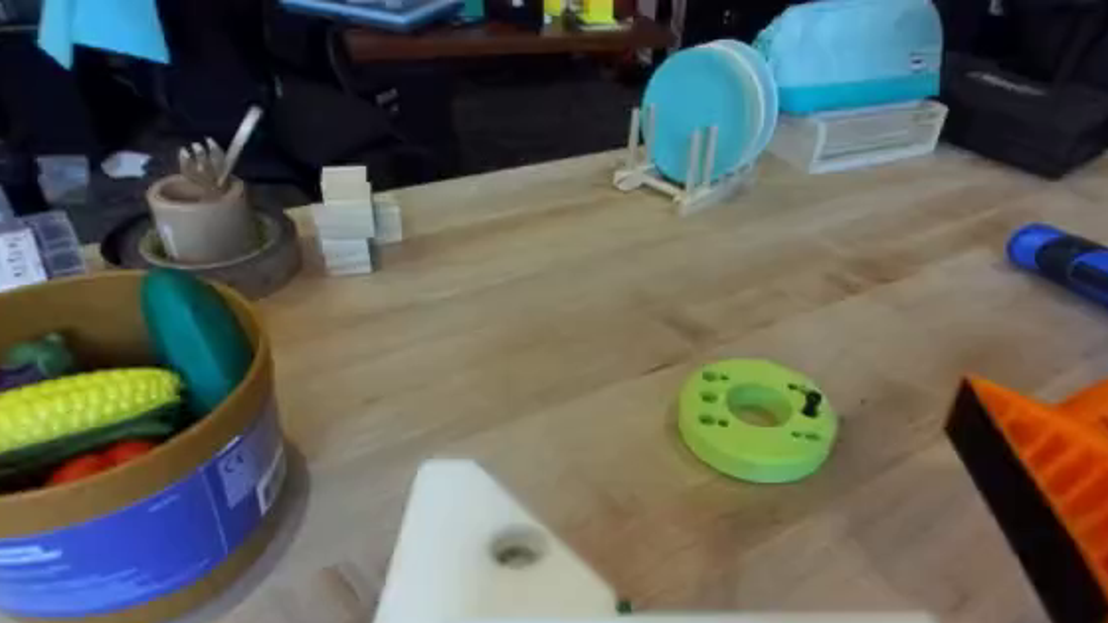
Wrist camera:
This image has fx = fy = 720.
Operator: Estimate how far from the lens the bare white holder is. Report lengths in centimeters. No need to be exact. Answer in JSON.
Robot: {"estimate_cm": 65}
Operator: What's the lime-green disc's width? Report lengths in centimeters. No need to be exact. Answer in JSON.
Robot: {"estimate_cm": 9}
Operator: how far apart the lime-green disc near 756,418 and the bare white holder near 705,190
Report lengths in centimeters. No need to be exact. Answer in JSON.
Robot: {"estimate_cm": 29}
